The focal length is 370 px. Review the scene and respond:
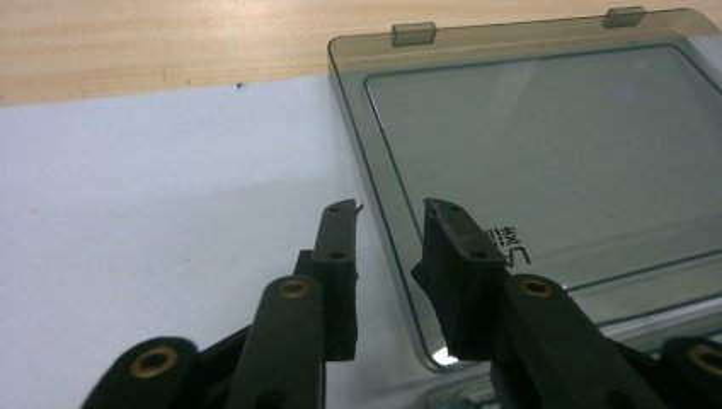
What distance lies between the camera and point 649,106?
0.605 ft

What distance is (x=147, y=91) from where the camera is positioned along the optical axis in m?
0.171

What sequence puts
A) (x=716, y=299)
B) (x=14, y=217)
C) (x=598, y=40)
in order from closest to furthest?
(x=14, y=217) → (x=716, y=299) → (x=598, y=40)

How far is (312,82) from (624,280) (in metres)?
0.150

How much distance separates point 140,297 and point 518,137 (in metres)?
0.161

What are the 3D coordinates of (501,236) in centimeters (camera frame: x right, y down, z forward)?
(5.4, 1.2, 14.1)

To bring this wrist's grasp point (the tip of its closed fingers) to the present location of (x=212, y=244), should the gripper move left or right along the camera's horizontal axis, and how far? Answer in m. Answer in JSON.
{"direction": "left", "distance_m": 0.062}

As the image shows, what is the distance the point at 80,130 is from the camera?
13.8 cm

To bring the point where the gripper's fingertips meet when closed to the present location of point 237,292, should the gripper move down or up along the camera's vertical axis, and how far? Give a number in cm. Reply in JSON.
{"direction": "down", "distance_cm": 2.2}

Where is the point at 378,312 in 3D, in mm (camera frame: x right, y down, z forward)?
(6, 38, 130)

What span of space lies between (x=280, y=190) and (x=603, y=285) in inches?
5.07

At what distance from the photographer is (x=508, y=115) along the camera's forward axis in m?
0.168

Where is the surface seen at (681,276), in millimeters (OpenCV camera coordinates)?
(130, 29, 148)

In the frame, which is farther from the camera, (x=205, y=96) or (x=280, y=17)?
(x=280, y=17)

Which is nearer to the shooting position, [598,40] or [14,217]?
[14,217]

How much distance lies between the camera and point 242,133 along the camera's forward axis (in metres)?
0.147

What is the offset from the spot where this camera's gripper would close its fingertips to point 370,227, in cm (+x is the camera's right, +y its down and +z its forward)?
(-0.6, 0.1, 1.9)

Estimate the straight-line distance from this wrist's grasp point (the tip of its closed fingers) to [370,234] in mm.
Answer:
19

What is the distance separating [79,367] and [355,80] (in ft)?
0.470

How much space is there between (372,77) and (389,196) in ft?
0.195

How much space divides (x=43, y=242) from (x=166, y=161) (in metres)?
0.047

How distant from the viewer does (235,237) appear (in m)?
0.132

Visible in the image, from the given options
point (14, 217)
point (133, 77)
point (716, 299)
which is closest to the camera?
point (14, 217)

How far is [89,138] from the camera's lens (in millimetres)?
138

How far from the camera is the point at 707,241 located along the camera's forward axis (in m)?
0.160

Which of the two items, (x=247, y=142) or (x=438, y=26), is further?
(x=438, y=26)

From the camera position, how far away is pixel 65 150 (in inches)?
5.31
